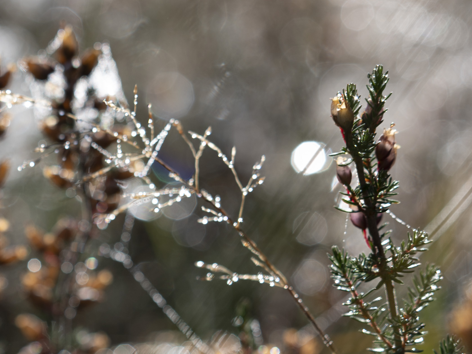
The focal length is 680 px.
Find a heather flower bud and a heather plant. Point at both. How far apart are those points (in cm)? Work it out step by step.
Heather flower bud: at (386, 149), depth ≈ 11.8 cm
Heather plant: at (368, 219), depth ≈ 11.8 cm
Gap in the image plane ≈ 1.2 cm
Depth gap = 11.8 - 11.8 = 0.0 cm
Total distance = √(gap in the image plane² + depth gap²) = √(1.2² + 0.0²) = 1.2 cm
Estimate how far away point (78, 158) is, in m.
0.176
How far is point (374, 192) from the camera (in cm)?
11.7
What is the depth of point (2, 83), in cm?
17.4
